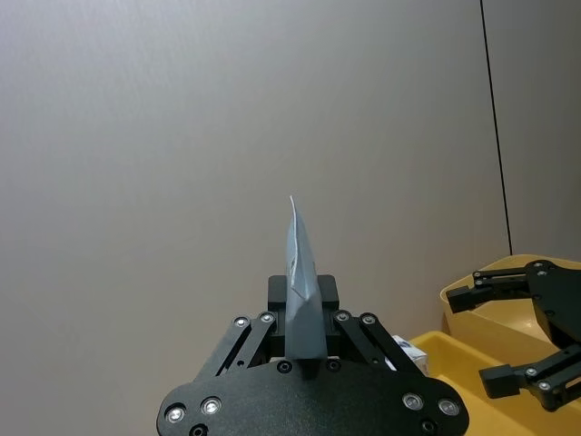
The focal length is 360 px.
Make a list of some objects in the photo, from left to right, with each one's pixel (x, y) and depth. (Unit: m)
yellow plastic bin: [451, 361], 0.499 m
yellow plastic bin: [508, 331], 0.424 m

